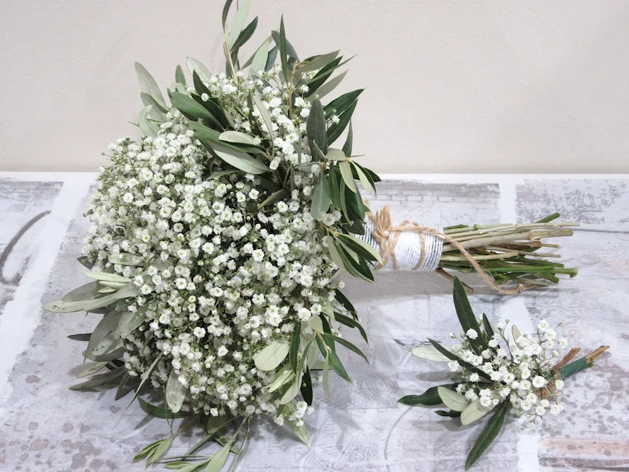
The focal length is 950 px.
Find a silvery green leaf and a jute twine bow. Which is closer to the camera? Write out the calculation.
Silvery green leaf: pixel (239, 160), depth ~ 62.9 cm
Jute twine bow: pixel (393, 235), depth ~ 74.0 cm
Compare the depths: 62.9 < 74.0
Closer: silvery green leaf
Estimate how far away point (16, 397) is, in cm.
70.7
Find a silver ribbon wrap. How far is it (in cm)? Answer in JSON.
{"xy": [410, 248], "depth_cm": 74.0}
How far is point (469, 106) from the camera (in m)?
0.85
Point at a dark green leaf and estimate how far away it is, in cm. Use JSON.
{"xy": [467, 316], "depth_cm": 68.9}
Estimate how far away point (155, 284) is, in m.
0.63
